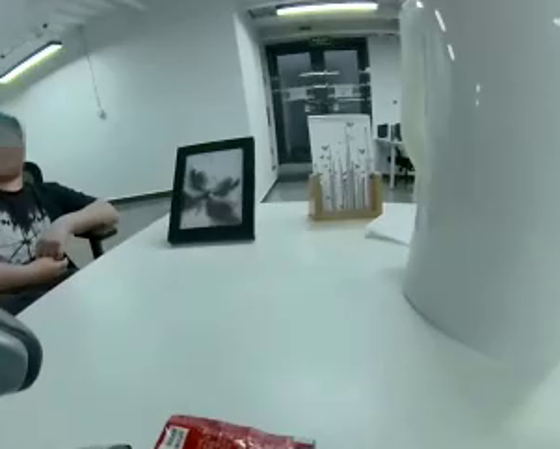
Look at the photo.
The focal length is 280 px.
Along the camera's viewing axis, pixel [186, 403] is 12 cm out.
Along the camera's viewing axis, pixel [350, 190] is 43 cm out.
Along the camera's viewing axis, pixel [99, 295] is 23 cm out.
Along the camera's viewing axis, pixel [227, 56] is 322 cm out.
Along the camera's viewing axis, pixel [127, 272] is 28 cm out.
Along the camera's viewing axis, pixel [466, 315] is 16 cm out.
